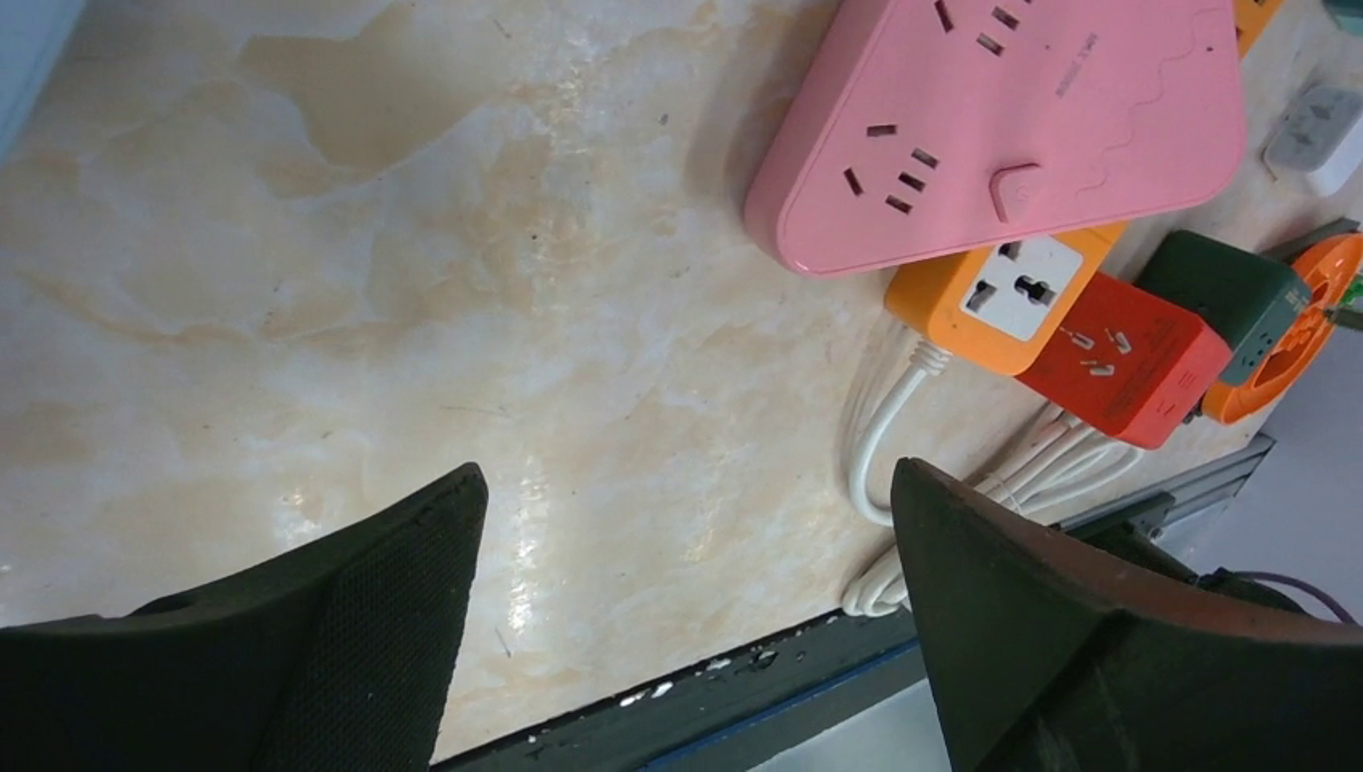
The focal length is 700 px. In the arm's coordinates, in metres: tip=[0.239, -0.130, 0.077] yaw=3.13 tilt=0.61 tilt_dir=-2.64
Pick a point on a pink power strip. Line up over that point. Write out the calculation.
Pink power strip: at (1000, 121)
Where the gripper would land: (571, 344)
Gap right in the image ≈ 0.101 m
Gap up in the image ≈ 0.059 m
Image right, in the arm's axes = (cos(yaw), sin(yaw)) = (cos(3.13), sin(3.13)) = (-1.000, 0.012)
Image up, in the arm's axes = (-sin(yaw), cos(yaw)) = (-0.012, -1.000)
Move = gap right × image right + gap up × image up = 0.101 × (-1.000, 0.012) + 0.059 × (-0.012, -1.000) = (-0.102, -0.058) m
Target = tip + move = (0.239, -0.130) + (-0.102, -0.058) = (0.137, -0.188) m
Distance to move = √((-0.102)² + (-0.058)²) = 0.117 m
Lined up before the move (within 0.02 m)? 0.117 ≥ 0.02, so no
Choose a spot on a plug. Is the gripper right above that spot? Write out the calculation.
Plug: at (1129, 365)
Where the gripper would land: (571, 344)
Gap right in the image ≈ 0.232 m
Gap up in the image ≈ -0.055 m
Image right, in the arm's axes = (cos(yaw), sin(yaw)) = (cos(3.13), sin(3.13)) = (-1.000, 0.012)
Image up, in the arm's axes = (-sin(yaw), cos(yaw)) = (-0.012, -1.000)
Move = gap right × image right + gap up × image up = 0.232 × (-1.000, 0.012) + (-0.055) × (-0.012, -1.000) = (-0.231, 0.058) m
Target = tip + move = (0.239, -0.130) + (-0.231, 0.058) = (0.008, -0.072) m
Distance to move = √((-0.231)² + 0.058²) = 0.238 m
Lined up (within 0.02 m)? 0.238 ≥ 0.02, so no
